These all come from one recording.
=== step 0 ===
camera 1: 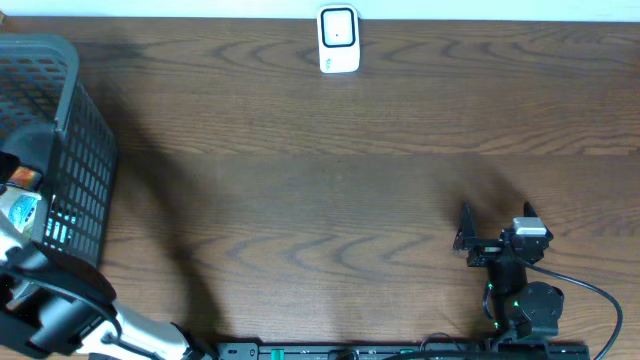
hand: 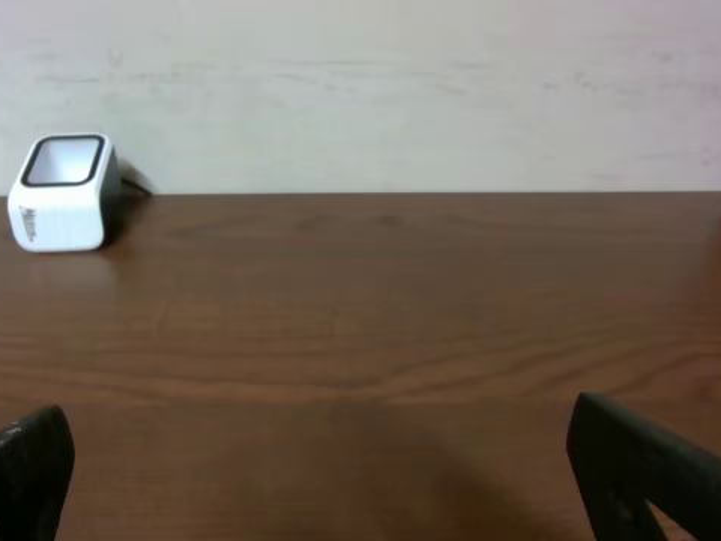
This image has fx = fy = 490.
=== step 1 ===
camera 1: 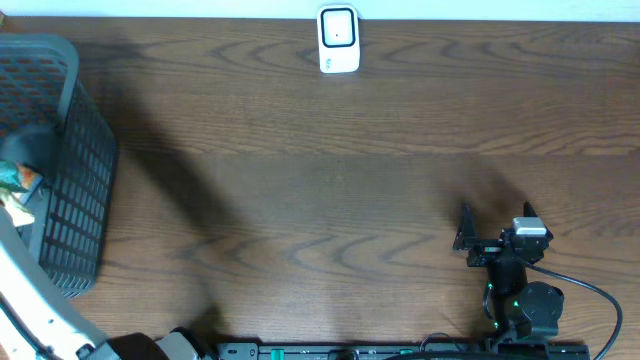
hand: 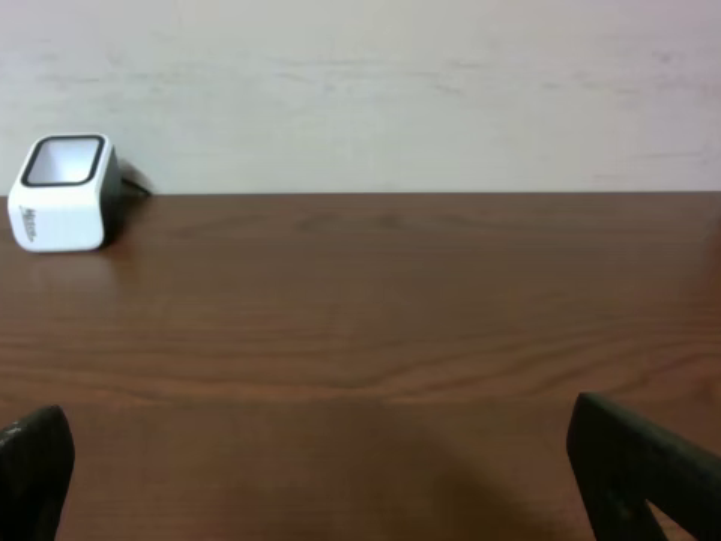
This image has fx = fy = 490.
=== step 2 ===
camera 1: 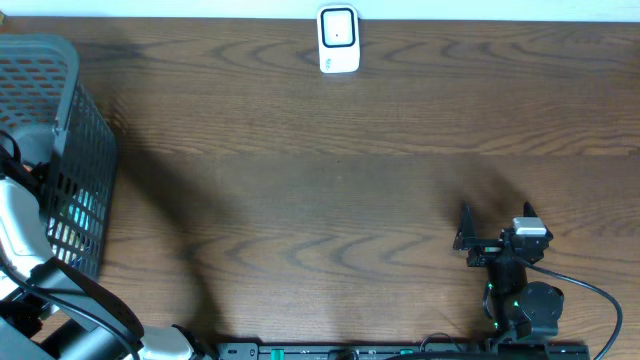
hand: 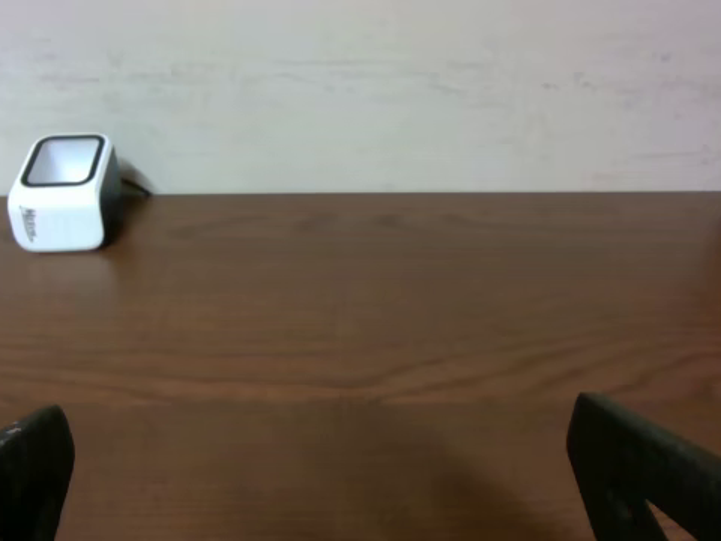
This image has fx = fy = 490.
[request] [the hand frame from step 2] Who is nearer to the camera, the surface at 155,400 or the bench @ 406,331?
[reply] surface at 155,400
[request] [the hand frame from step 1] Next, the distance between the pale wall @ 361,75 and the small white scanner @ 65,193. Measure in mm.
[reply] 332
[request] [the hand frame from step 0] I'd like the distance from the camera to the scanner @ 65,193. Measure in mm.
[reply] 434
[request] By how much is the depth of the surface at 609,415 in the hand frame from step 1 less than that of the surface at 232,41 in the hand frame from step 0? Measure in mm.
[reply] 421
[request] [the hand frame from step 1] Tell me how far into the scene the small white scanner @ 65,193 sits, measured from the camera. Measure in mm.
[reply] 434
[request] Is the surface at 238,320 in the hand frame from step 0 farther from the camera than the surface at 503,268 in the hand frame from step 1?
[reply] no
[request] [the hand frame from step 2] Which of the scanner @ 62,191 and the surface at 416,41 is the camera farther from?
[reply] surface at 416,41
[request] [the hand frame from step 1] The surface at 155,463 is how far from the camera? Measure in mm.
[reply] 270
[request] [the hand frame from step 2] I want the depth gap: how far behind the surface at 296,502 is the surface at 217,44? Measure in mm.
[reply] 250
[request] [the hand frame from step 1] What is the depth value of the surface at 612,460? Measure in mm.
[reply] 87
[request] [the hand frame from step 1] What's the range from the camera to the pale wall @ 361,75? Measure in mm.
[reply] 542
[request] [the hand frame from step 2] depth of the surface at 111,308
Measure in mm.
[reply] 389
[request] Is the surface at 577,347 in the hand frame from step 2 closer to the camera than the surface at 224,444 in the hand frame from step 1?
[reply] no
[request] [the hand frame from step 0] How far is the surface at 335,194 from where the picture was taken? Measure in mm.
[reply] 608
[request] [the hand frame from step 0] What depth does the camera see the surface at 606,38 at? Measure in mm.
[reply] 553
